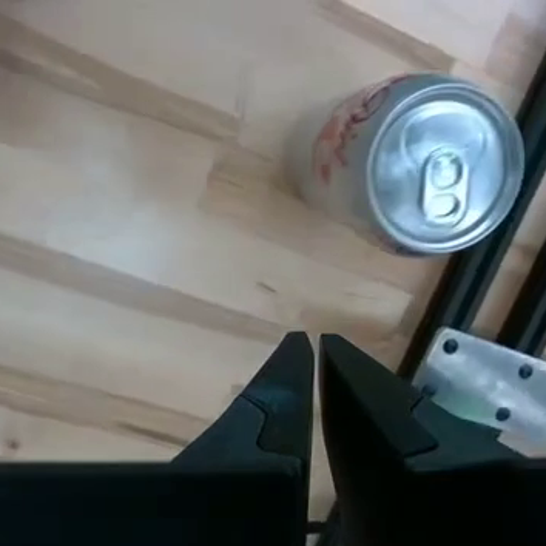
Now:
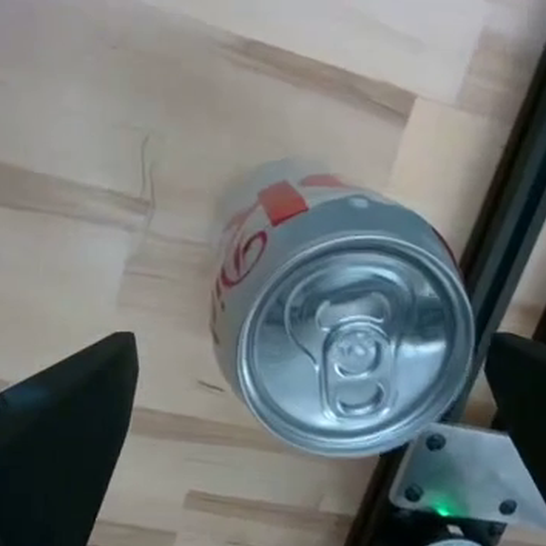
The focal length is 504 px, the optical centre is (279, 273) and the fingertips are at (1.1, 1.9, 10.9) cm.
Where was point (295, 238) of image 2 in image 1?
[415, 87]
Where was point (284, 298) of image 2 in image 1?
[400, 128]
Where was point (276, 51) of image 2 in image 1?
[354, 10]
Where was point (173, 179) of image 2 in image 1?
[261, 104]
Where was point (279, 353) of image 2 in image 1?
[393, 171]
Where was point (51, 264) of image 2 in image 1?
[151, 163]
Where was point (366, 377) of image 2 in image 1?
[450, 191]
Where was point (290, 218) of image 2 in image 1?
[404, 83]
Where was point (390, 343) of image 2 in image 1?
[467, 167]
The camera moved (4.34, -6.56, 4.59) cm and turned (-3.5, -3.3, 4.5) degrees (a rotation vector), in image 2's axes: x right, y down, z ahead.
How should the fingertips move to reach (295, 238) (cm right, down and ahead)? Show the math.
Match in image 1: (415, 87)
Lens distortion: small
Corrected for the turn = (415, 87) rotated by (3.5, 3.3, -4.5) degrees = (434, 36)
Parallax in y = 36 − 238 = -202 px
Pixels from centre = 36 − 273 = -237 px
Depth = (focal length × move down − pixels from centre × move ahead) ÷ parallax = (504 × (-6.56) − (-237) × 4.59) ÷ (-202) = (-3306.24 − (-1087.83)) ÷ (-202) = -2218.41 ÷ (-202) = 11.0 cm
Right of the camera = (x − centre x) × depth ÷ focal length = (295 − 279) × 11.0 ÷ 504 = 0.3 cm
Down from the camera = (y − centre y) × depth ÷ focal length = (238 − 273) × 11.0 ÷ 504 = -0.8 cm
Offset = (right, down, depth) − fingertips = (0.3, -0.8, 11.0) − (1.1, 1.9, 10.9) = (-0.8, -2.7, 0.1) cm
Between the fingers? no
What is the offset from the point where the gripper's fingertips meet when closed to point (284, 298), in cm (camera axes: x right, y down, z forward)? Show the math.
Match in image 1: (400, 128)
Lens distortion: small
Corrected for the turn = (400, 128) rotated by (3.5, 3.3, -4.5) degrees = (420, 81)
Parallax in y = 81 − 298 = -217 px
Pixels from centre = 81 − 273 = -192 px
Depth = (focal length × move down − pixels from centre × move ahead) ÷ parallax = (504 × (-6.56) − (-192) × 4.59) ÷ (-217) = (-3306.24 − (-881.28)) ÷ (-217) = -2424.96 ÷ (-217) = 11.2 cm
Right of the camera = (x − centre x) × depth ÷ focal length = (284 − 279) × 11.2 ÷ 504 = 0.1 cm
Down from the camera = (y − centre y) × depth ÷ focal length = (298 − 273) × 11.2 ÷ 504 = 0.6 cm
Offset = (right, down, depth) − fingertips = (0.1, 0.6, 11.2) − (1.1, 1.9, 10.9) = (-1.0, -1.3, 0.3) cm
Between the fingers? maybe
